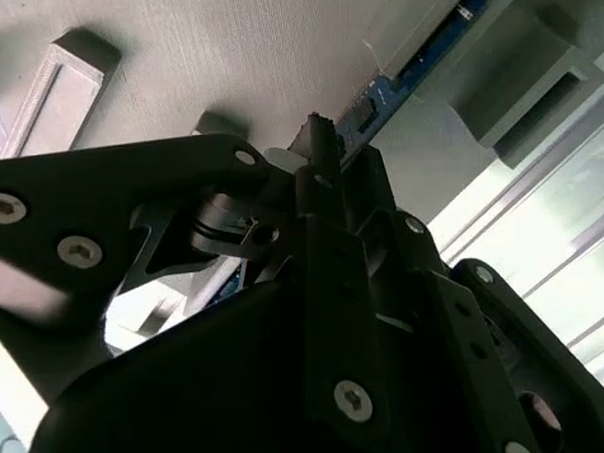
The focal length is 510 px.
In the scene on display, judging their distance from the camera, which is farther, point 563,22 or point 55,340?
point 563,22

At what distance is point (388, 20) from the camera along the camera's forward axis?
14.4 cm

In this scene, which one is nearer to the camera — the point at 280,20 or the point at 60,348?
the point at 60,348

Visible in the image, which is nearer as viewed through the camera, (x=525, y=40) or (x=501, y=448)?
(x=501, y=448)

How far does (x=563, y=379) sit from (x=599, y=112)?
109mm

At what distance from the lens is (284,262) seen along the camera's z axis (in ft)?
0.325

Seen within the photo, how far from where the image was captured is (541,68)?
0.133 m

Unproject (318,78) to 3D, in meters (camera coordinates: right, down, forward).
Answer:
(0.005, -0.047, 0.157)

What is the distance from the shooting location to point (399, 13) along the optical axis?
0.139 meters

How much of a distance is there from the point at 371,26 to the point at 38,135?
0.363 ft

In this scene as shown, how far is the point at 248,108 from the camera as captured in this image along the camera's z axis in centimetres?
16.3

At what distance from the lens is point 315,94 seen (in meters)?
0.160

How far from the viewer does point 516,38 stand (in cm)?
14.8

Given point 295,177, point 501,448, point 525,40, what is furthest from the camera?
point 525,40

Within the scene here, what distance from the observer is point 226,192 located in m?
0.110

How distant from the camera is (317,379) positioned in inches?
2.69

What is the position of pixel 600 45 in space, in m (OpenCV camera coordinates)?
(0.092, -0.056, 0.151)

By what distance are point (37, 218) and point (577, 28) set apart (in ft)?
0.505

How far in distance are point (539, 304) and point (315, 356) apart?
177 millimetres

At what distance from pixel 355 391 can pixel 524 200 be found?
5.66 inches

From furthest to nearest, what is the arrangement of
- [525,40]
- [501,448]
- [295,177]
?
[525,40], [295,177], [501,448]

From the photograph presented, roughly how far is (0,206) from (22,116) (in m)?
0.093

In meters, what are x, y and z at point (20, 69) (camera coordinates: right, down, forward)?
(-0.090, -0.050, 0.156)
